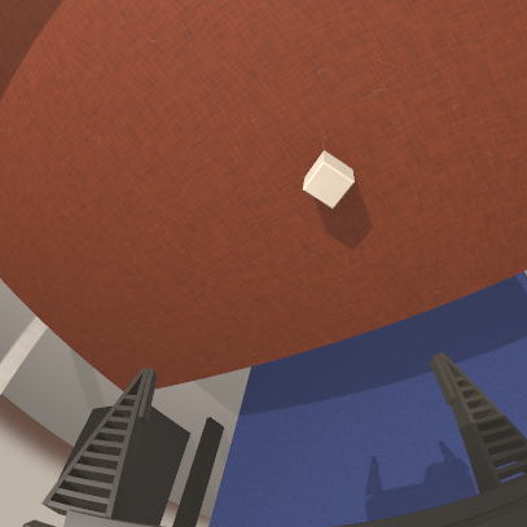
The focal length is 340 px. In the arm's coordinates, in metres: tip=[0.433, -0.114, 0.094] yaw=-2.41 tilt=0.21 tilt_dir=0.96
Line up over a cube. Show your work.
Cube: pixel (328, 180)
Where the gripper would land: (321, 171)
Error right in the image ≈ 0.006 m
Error up in the image ≈ -0.007 m
Image right, in the arm's axes = (cos(yaw), sin(yaw)) = (cos(-2.41), sin(-2.41)) = (-0.744, -0.668)
Image up, in the arm's axes = (-sin(yaw), cos(yaw)) = (0.668, -0.744)
Move = error right * image right + error up * image up = 0.006 * (-0.744, -0.668) + (-0.007) * (0.668, -0.744) = (-0.009, 0.001) m
New position = tip + move = (0.433, -0.114) + (-0.009, 0.001) = (0.424, -0.113) m
Length of the move = sqrt((-0.009)^2 + 0.001^2) = 0.009 m
Lined up already (within 0.02 m)? 0.009 < 0.02, so yes
